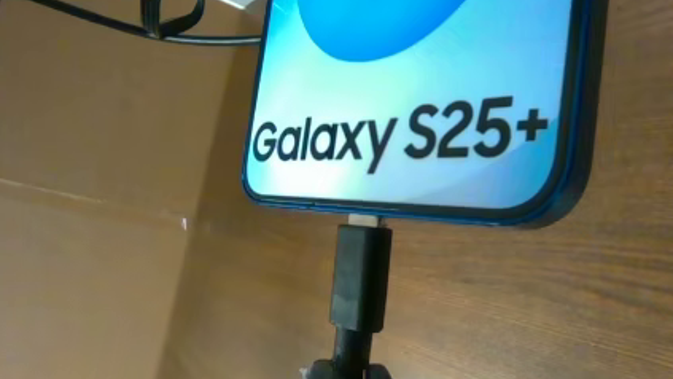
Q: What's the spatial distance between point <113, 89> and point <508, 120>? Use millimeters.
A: Around 886 mm.
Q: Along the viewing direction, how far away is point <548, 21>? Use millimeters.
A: It's roughly 69 mm from the lens.
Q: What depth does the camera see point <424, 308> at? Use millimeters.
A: Estimated at 411 mm.
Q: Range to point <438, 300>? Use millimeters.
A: 400 mm from the camera.
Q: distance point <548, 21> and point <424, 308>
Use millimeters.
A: My estimate is 364 mm.
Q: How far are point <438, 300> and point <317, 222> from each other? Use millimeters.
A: 219 mm or so.
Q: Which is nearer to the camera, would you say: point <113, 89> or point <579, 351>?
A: Point <579, 351>, I think.
